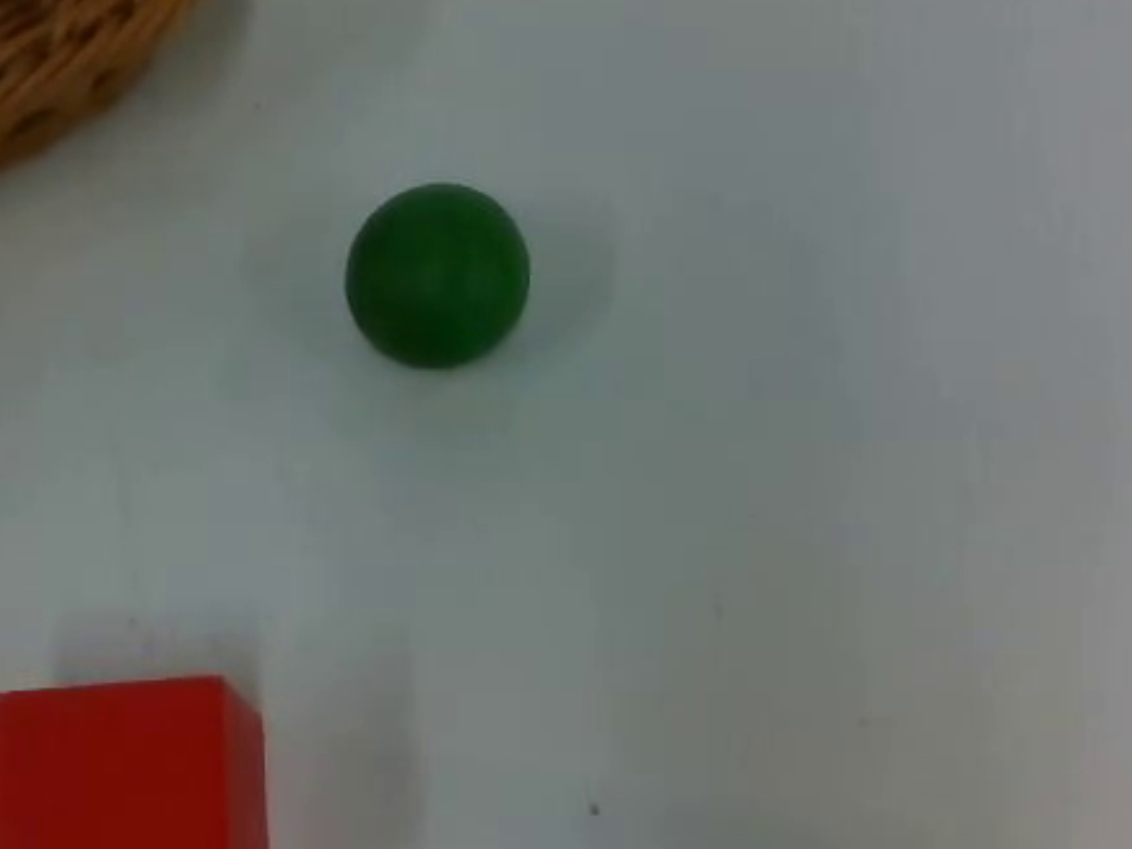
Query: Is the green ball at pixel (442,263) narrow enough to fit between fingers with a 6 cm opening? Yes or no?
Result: yes
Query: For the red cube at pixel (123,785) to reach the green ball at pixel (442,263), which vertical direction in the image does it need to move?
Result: up
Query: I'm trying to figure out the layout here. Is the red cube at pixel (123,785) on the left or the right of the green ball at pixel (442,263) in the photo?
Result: left
